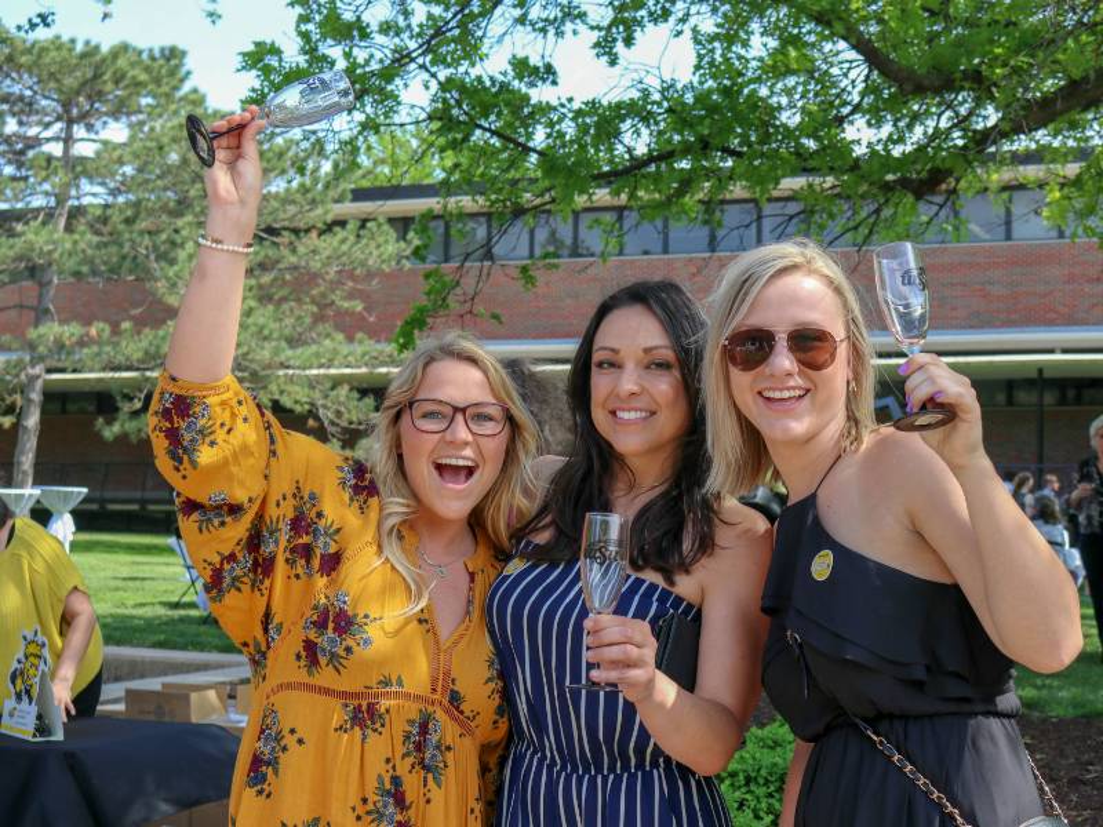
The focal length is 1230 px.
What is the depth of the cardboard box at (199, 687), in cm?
610.5
